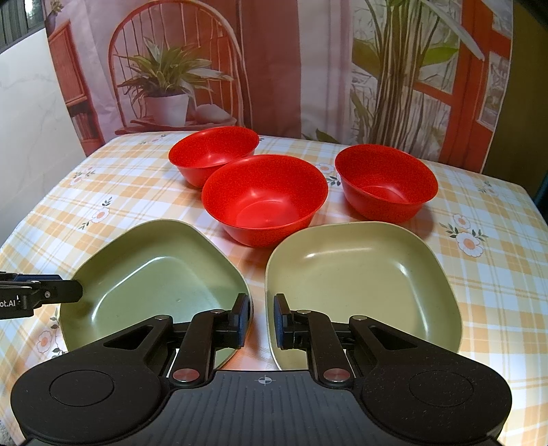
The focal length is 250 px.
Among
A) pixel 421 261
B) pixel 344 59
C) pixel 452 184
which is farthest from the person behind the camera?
pixel 344 59

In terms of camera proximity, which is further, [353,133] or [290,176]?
[353,133]

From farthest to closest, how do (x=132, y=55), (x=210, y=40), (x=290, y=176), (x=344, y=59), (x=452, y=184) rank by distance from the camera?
(x=132, y=55)
(x=210, y=40)
(x=344, y=59)
(x=452, y=184)
(x=290, y=176)

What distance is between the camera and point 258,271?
237mm

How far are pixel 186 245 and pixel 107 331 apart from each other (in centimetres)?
10.2

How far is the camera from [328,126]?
0.473 m

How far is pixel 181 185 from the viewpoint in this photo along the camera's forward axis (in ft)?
1.131

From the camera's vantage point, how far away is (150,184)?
0.357 m

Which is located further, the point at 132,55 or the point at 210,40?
the point at 132,55

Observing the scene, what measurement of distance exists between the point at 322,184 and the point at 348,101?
29.1cm

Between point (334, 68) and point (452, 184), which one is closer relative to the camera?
point (452, 184)

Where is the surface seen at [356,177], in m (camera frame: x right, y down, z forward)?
(0.118, -0.078, 0.299)

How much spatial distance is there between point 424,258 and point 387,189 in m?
0.132

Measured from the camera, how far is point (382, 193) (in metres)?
0.294

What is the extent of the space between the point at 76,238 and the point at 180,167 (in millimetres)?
183

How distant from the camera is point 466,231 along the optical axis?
0.803 ft

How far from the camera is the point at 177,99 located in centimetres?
53.0

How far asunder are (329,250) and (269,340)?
9.8 cm

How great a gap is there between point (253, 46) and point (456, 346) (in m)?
0.542

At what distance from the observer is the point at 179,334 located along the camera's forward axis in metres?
0.083

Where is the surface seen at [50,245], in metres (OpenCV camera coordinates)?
(-0.318, 0.008, 0.286)

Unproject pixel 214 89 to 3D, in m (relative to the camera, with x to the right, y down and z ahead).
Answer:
(-0.107, -0.333, 0.489)

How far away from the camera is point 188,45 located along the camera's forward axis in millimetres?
418
